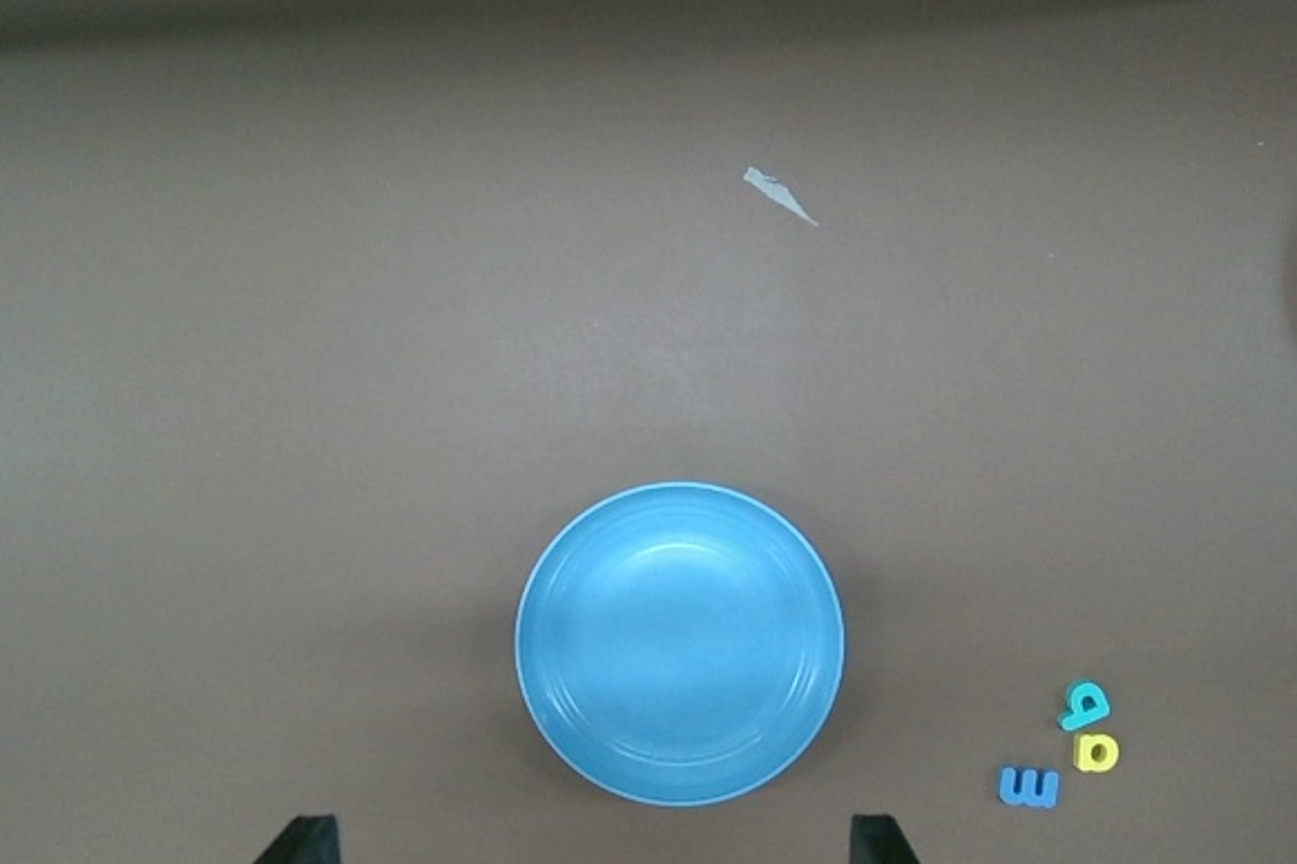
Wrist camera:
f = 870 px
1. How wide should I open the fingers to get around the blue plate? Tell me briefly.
Probably around 0.196 m.
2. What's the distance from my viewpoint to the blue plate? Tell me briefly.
It's 0.537 m away.
